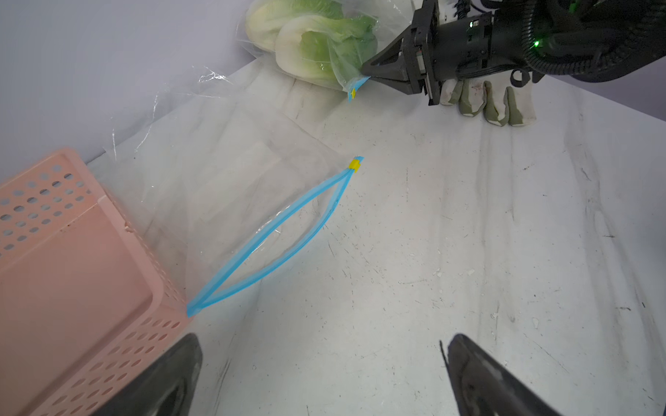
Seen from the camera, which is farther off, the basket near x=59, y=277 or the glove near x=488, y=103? The glove.
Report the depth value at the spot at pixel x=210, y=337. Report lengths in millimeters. 268 mm.
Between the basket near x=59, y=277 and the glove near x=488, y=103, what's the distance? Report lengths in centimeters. 65.7 cm.
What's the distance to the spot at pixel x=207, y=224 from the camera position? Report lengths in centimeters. 33.4 cm.
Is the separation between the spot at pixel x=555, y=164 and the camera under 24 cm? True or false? False.
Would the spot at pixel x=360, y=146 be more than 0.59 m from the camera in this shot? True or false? False.
